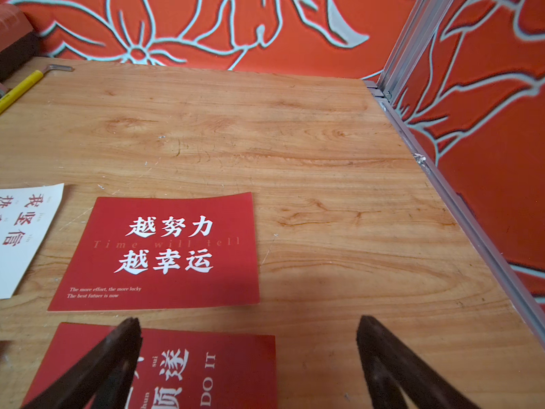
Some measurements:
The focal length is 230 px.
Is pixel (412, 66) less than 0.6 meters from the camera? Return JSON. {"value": true}
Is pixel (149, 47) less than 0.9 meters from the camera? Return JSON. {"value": true}
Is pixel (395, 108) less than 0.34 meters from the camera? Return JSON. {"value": false}
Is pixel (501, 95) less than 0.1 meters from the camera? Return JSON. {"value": false}
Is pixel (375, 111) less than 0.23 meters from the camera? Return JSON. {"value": false}
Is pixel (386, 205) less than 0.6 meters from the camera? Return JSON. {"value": true}
